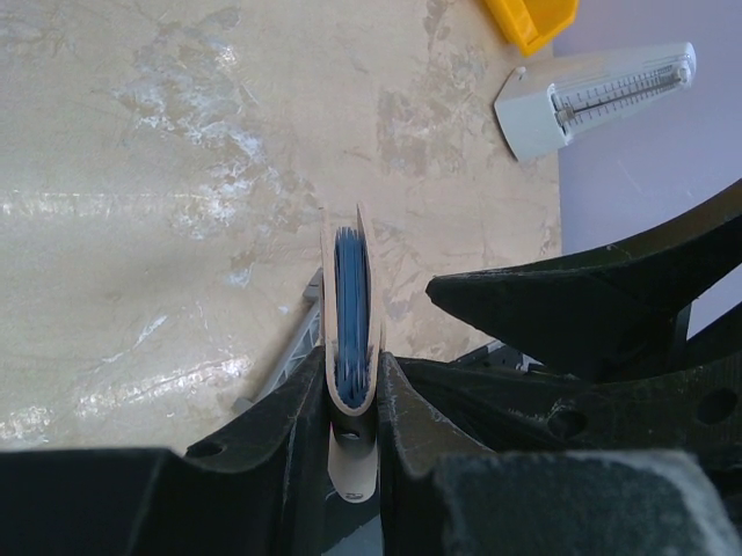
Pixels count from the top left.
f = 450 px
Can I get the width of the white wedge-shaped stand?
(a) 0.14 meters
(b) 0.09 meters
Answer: b
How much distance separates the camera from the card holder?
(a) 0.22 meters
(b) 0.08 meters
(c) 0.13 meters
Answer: c
